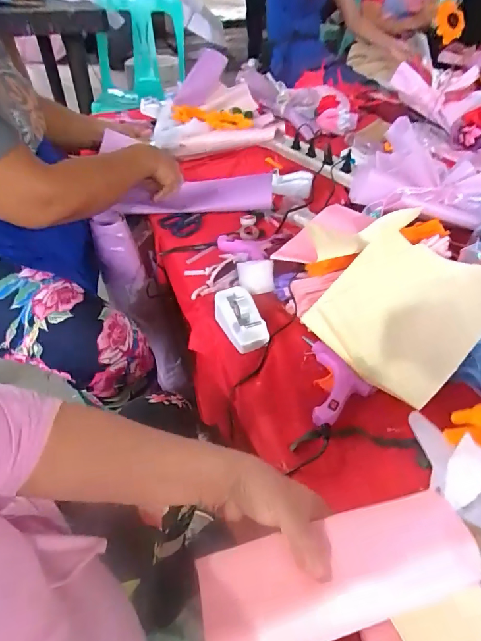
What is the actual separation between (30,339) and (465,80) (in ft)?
4.458

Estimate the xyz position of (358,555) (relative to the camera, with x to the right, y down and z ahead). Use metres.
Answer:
(0.081, 0.162, 0.275)

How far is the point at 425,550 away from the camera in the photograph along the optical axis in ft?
0.865

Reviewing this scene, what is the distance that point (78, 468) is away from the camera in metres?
0.334

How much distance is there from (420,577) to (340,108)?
126.9cm

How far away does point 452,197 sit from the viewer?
76.2 centimetres

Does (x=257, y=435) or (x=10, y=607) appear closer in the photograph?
(x=10, y=607)

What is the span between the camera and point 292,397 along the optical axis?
0.519 metres

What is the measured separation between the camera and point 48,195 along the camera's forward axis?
0.594m

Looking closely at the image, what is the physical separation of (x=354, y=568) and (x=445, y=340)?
33.3 cm

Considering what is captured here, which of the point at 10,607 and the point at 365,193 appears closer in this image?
the point at 10,607

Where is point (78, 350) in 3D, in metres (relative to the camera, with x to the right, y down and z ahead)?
(-0.253, 0.047, 0.626)

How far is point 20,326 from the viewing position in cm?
64.0

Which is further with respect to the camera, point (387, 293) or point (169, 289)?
point (169, 289)

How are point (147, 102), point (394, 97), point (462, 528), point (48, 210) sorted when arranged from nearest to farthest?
1. point (462, 528)
2. point (48, 210)
3. point (147, 102)
4. point (394, 97)

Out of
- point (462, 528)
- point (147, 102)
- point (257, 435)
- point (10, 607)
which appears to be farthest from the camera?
point (147, 102)

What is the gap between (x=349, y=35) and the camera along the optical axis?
215.0 cm

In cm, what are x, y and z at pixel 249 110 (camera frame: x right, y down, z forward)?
(2.2, -50.8, 97.0)

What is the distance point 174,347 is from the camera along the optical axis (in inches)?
35.88

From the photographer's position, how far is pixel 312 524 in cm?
30.4

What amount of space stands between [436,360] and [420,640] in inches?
11.52

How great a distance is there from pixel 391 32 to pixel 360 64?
7.87 inches

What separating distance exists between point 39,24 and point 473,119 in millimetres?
1420
